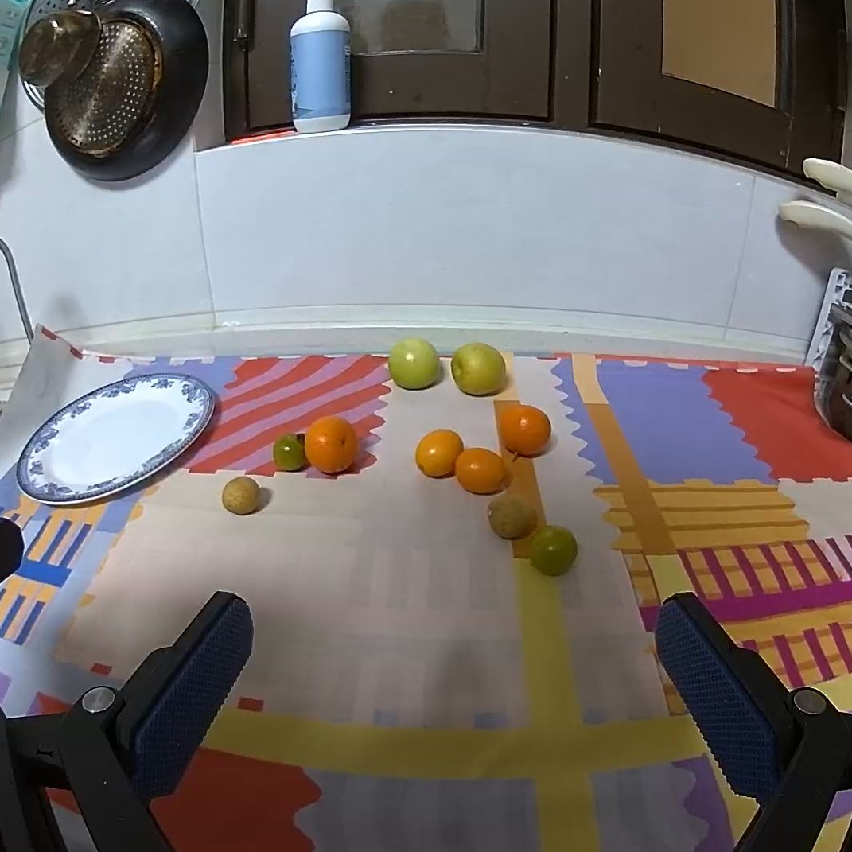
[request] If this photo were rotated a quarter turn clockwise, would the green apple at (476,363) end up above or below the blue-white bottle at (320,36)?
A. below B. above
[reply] A. below
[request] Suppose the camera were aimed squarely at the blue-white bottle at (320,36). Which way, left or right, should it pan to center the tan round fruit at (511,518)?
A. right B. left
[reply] A. right
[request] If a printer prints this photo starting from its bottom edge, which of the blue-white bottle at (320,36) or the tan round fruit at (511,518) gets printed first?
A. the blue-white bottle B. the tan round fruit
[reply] B. the tan round fruit
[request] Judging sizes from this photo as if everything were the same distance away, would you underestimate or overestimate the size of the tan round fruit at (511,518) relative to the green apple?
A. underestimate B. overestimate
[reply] B. overestimate
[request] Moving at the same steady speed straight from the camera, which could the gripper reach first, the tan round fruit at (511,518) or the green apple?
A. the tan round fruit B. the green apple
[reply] A. the tan round fruit
